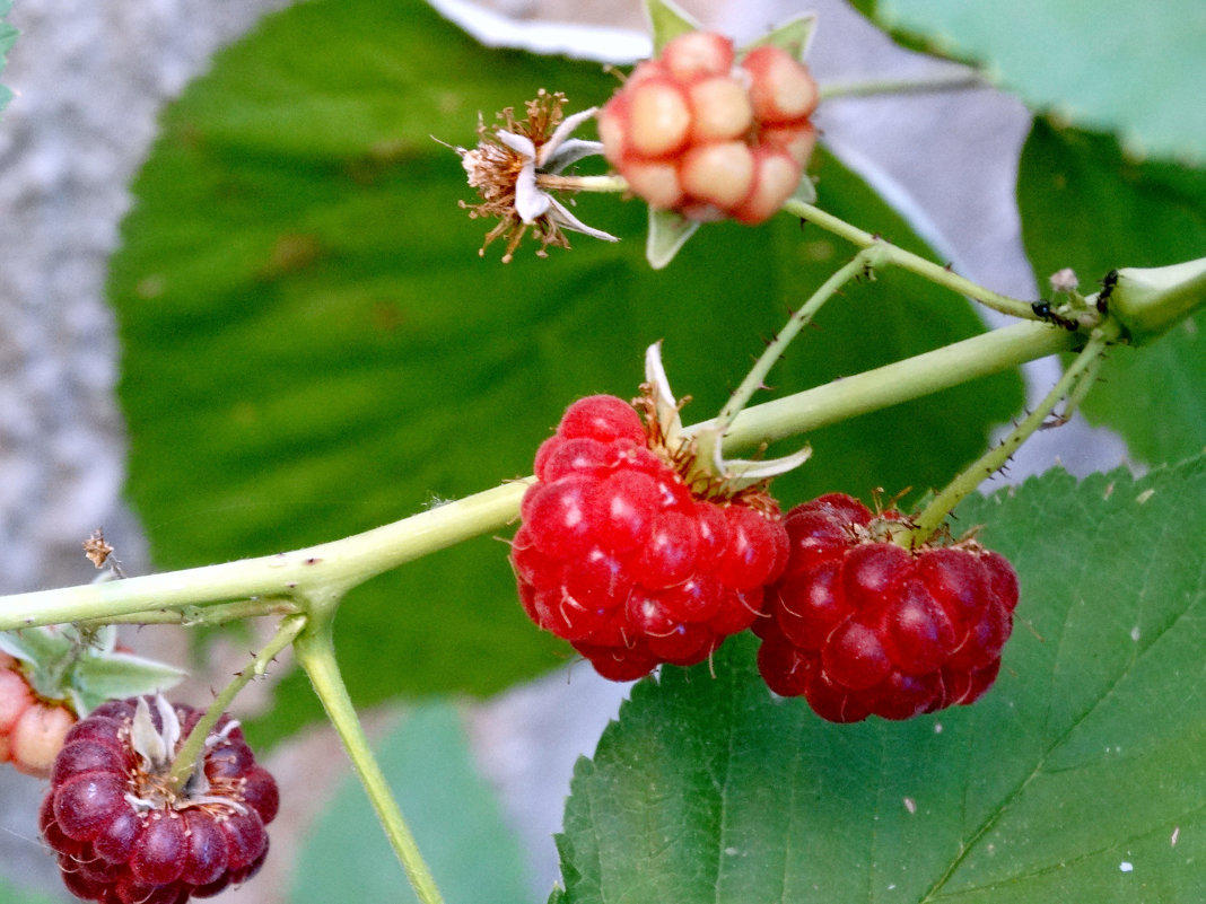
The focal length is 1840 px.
### please estimate depth for the thorny stem at 910,261
Options: 4.6 centimeters | 9.5 centimeters
9.5 centimeters

### please estimate depth for the point at 749,589
Options: 9.4 centimeters | 14.6 centimeters
9.4 centimeters

### please estimate depth for the dried flower head
Options: 10.0 centimeters | 67.8 centimeters | 35.8 centimeters | 18.9 centimeters
10.0 centimeters

### please estimate depth for the ripe red raspberry at 638,545
Options: 14.7 centimeters | 23.1 centimeters | 36.5 centimeters | 9.3 centimeters
9.3 centimeters

### please estimate depth for the green stem at 892,385
Options: 2.5 centimeters | 20.2 centimeters | 10.0 centimeters | 5.0 centimeters
10.0 centimeters

### please estimate depth for the point at 820,614
Options: 42.1 centimeters | 9.8 centimeters | 20.3 centimeters | 4.7 centimeters
9.8 centimeters

### For this image, determine the depth of the point at 562,524.
Options: 4.4 centimeters | 9.3 centimeters | 1.0 centimeters | 2.1 centimeters
9.3 centimeters

### Depth reading at the point at 1090,622?
Options: 11.1 centimeters | 17.4 centimeters
11.1 centimeters

